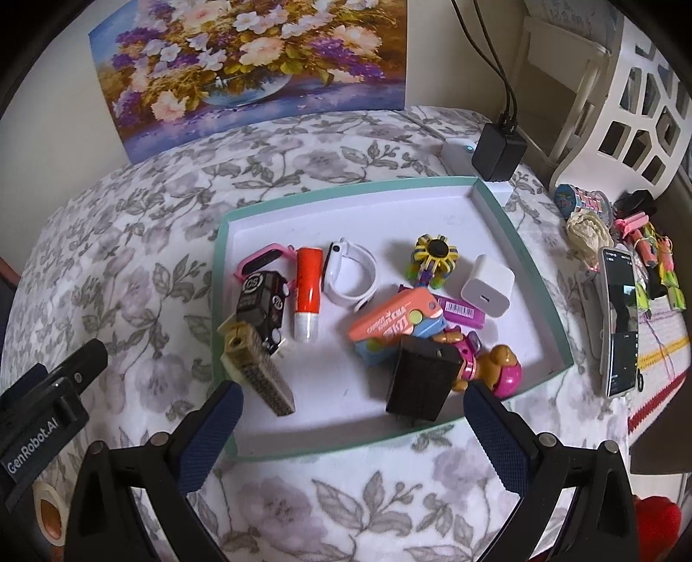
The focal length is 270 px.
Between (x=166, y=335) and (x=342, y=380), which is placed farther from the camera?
(x=166, y=335)

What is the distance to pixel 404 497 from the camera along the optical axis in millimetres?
163

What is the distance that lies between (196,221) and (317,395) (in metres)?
0.259

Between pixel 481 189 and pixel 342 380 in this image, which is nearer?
pixel 342 380

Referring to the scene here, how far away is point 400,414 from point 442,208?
0.743 feet

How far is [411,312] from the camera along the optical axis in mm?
195

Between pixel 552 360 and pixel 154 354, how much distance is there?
39.6 cm

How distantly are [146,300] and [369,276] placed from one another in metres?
0.254

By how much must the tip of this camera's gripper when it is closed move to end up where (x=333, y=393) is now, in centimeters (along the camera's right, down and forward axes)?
(-1.5, 3.3, 7.0)

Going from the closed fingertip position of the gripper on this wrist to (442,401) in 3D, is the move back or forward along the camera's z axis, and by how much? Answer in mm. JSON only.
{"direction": "forward", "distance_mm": 34}

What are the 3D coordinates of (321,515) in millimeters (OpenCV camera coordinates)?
(-23, 163, 158)

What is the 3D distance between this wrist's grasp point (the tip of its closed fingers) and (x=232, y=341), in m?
0.070

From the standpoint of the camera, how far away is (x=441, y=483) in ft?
0.546

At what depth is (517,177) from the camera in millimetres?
318

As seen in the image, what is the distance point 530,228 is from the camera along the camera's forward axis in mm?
273

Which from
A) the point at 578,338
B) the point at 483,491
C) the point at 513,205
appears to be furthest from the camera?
the point at 513,205

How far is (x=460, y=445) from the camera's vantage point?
0.588 ft

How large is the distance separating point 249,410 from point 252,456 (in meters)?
0.042

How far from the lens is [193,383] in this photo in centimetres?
20.4

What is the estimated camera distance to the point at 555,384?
0.193 metres

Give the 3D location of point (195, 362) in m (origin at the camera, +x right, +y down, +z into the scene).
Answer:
(-0.144, 0.054, 0.212)

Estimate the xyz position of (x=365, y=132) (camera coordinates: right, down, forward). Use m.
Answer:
(0.023, -0.271, 0.355)

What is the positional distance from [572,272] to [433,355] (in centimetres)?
25.3

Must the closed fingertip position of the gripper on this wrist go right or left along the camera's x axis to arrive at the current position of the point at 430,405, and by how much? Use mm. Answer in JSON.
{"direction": "right", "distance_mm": 53}

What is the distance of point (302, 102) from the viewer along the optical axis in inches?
14.53

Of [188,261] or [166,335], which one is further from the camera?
[188,261]

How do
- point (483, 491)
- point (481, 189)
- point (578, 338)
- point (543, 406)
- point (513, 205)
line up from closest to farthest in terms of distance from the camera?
point (483, 491) → point (543, 406) → point (578, 338) → point (481, 189) → point (513, 205)
